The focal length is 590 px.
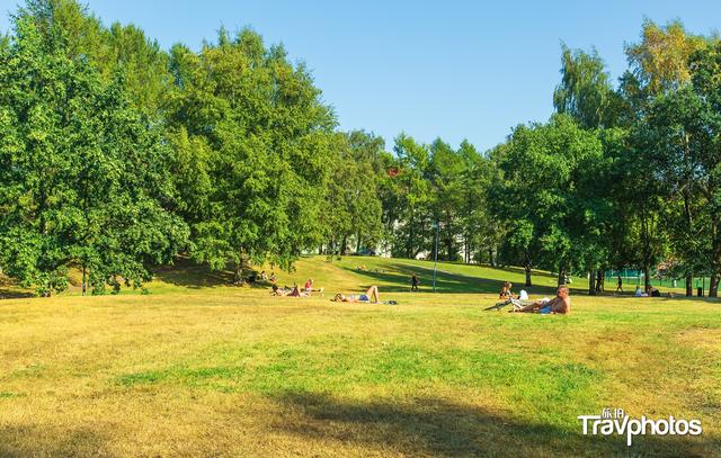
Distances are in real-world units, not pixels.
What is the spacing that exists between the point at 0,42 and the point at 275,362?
3841cm

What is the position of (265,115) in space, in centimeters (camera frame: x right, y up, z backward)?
(-809, 967, -5028)

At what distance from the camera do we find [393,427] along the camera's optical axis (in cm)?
855

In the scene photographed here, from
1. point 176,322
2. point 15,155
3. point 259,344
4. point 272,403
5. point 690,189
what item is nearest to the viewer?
point 272,403

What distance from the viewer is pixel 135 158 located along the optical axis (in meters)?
34.2

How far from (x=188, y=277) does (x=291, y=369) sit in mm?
37837

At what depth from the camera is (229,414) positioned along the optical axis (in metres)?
9.11

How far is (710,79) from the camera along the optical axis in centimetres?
4138

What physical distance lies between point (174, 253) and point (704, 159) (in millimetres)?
36376

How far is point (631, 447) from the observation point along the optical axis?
25.8ft

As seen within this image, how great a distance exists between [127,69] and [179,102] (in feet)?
17.6

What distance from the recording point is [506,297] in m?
30.2

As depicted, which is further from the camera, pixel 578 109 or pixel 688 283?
pixel 578 109

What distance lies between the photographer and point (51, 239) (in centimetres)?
2909

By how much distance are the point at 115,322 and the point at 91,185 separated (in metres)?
15.4

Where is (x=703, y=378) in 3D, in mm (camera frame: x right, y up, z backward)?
(6427, -2807, -11086)

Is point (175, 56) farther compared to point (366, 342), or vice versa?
point (175, 56)

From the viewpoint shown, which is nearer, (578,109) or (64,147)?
(64,147)

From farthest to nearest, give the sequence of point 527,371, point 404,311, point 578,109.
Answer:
point 578,109, point 404,311, point 527,371

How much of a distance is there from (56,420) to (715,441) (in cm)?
937

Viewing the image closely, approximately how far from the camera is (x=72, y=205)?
98.3 ft

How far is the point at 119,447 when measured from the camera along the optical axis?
7.66 meters

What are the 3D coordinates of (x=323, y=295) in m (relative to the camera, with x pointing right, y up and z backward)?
(-2.21, -4.02, -35.78)
